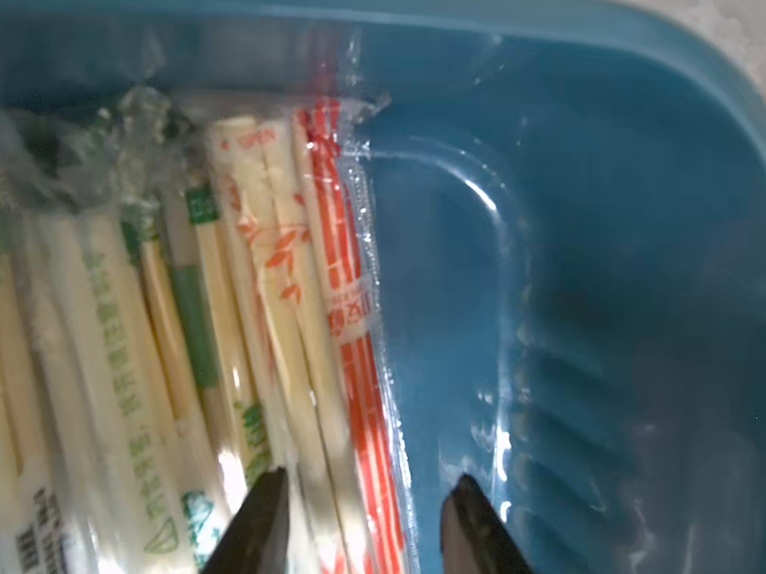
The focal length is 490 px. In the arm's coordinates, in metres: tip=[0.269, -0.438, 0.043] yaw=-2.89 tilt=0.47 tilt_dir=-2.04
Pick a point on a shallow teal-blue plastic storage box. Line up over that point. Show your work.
Shallow teal-blue plastic storage box: pixel (540, 312)
Spot straight below the gripper: (339, 468)
Gap right in the image ≈ 0.058 m
Gap up in the image ≈ 0.024 m
Image right, in the arm's axes = (cos(yaw), sin(yaw)) = (cos(-2.89), sin(-2.89)) = (-0.969, -0.249)
Image up, in the arm's axes = (-sin(yaw), cos(yaw)) = (0.249, -0.969)
Move = gap right · image right + gap up · image up = 0.058 · (-0.969, -0.249) + 0.024 · (0.249, -0.969) = (-0.050, -0.038) m
Target = tip + move = (0.269, -0.438) + (-0.050, -0.038) = (0.219, -0.476) m
Length of the move = √((-0.050)² + (-0.038)²) = 0.063 m
Lined up to begin with (within 0.02 m)? 0.063 ≥ 0.02, so no
